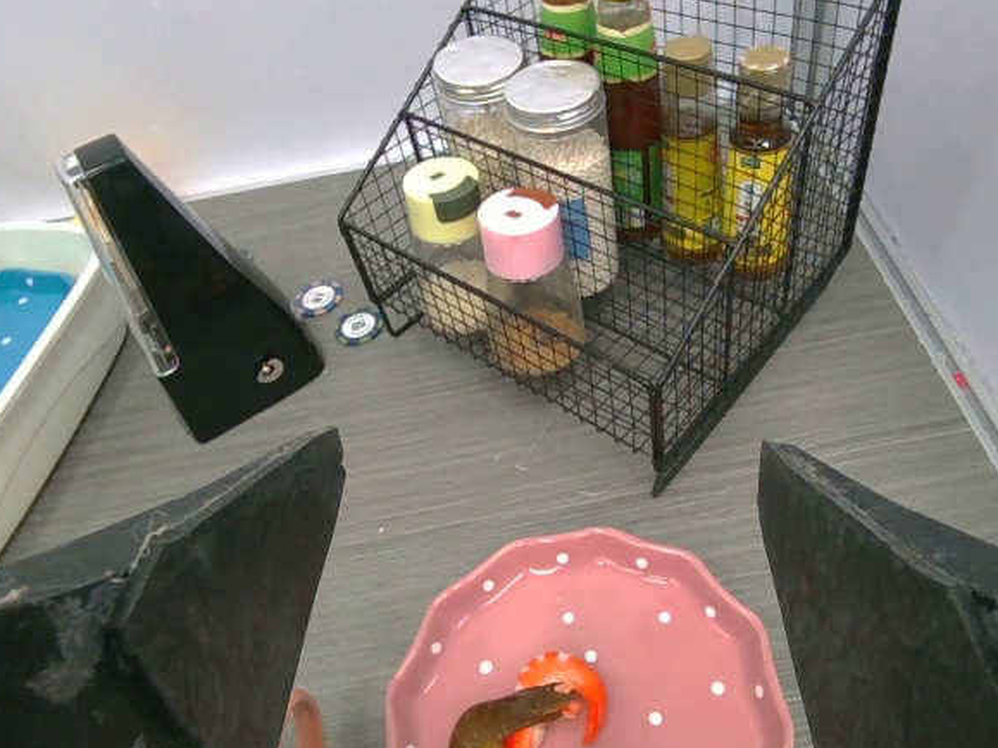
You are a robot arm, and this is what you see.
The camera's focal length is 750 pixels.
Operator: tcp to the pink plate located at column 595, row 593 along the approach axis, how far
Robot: 3.3 inches
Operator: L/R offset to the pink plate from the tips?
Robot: right 0.9 inches
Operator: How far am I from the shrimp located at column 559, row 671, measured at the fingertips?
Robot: 10.3 inches
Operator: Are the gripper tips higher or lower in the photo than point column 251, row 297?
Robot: lower
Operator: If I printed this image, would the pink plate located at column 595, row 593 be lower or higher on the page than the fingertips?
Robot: lower
